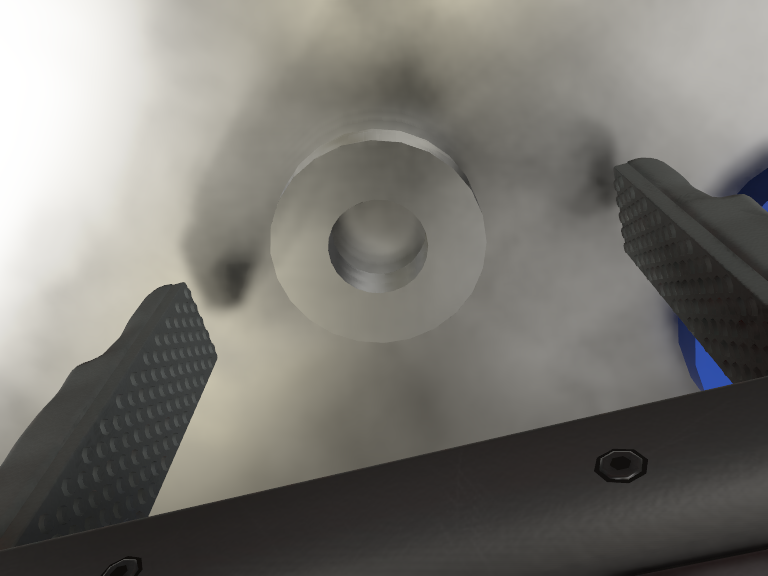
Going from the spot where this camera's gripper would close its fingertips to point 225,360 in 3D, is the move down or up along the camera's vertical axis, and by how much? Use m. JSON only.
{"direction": "down", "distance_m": 0.027}

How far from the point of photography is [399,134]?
18.2cm

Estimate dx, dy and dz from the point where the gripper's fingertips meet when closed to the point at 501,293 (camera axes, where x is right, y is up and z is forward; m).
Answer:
(0.029, -0.007, 0.020)

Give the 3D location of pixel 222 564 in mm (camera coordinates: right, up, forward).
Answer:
(-16, -27, 70)

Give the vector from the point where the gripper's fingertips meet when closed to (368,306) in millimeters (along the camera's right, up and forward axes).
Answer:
(-9, -10, 7)

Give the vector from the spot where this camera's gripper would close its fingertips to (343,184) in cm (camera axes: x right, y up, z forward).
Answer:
(-1.5, 2.0, -0.6)

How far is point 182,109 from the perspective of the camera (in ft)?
0.606

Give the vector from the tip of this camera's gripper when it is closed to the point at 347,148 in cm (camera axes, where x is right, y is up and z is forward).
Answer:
(-1.4, 2.9, -1.0)

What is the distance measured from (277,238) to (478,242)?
2.04 inches

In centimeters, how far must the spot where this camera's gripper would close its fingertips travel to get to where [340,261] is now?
2.1

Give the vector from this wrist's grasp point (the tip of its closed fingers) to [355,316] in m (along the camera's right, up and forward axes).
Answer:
(-0.013, -0.013, 0.009)

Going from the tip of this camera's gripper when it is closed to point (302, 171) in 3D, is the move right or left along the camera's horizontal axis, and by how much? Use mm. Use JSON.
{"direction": "left", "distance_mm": 25}

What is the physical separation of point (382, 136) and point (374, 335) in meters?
0.054

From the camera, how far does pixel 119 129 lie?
0.613 ft

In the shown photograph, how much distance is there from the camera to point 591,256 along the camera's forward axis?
0.201 meters

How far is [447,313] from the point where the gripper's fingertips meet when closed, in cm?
1.9

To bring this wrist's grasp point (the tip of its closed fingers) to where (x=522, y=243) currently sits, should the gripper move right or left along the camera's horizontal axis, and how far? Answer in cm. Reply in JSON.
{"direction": "right", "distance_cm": 3.3}

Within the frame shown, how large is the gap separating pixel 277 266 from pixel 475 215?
0.174 feet

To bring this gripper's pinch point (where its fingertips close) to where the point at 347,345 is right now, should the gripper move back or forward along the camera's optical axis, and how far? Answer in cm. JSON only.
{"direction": "forward", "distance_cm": 2.7}

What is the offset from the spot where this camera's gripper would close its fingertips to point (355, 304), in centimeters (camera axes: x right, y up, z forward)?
(-1.3, -1.0, 0.7)
